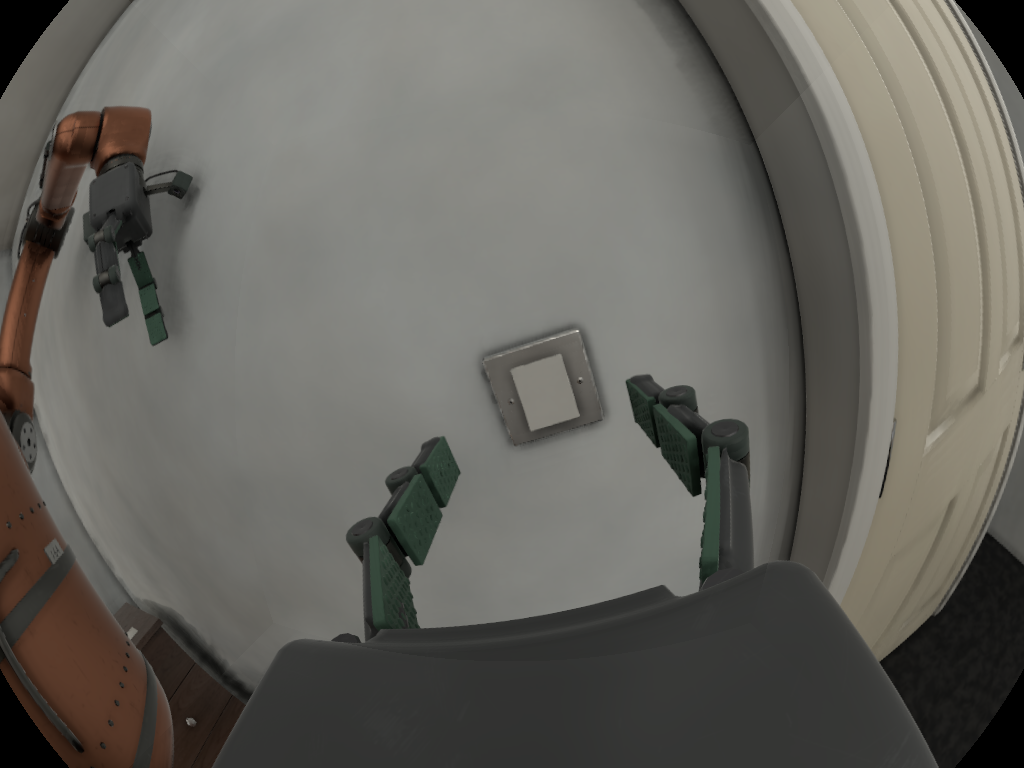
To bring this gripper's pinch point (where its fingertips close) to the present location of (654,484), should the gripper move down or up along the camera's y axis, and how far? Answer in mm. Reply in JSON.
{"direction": "down", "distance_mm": 76}

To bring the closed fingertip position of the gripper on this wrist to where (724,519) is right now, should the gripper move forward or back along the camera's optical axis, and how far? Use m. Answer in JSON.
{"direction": "back", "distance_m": 0.103}

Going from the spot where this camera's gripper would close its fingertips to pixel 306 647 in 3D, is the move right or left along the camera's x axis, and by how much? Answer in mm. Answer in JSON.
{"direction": "left", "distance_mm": 50}

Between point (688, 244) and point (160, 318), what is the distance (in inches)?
22.76

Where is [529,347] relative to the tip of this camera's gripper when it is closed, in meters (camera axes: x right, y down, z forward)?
(0.001, -0.058, 0.123)

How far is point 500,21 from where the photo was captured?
0.685 feet

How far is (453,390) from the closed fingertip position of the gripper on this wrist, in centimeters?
16.2

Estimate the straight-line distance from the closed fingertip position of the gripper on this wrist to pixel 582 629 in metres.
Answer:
0.13

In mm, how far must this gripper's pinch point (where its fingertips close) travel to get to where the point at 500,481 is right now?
186

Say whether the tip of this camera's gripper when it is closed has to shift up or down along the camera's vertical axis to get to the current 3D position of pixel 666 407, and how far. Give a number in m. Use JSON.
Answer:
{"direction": "up", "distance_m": 0.018}

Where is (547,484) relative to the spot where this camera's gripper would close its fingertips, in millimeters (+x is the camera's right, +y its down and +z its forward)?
(21, 71, 170)

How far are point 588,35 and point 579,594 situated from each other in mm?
615

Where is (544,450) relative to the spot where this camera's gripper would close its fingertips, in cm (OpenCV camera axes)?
(1.7, 3.5, 15.9)

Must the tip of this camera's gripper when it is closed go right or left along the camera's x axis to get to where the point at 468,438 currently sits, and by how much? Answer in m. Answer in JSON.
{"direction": "left", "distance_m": 0.054}

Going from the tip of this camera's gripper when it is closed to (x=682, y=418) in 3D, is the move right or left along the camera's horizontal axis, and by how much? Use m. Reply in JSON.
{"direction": "right", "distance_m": 0.046}

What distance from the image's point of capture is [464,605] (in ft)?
1.31

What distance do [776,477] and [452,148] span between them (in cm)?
48.5

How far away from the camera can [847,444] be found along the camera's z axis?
23.1 centimetres

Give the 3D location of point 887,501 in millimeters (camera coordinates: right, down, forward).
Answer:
(418, 131, 216)

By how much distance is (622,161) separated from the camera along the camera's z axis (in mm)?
249
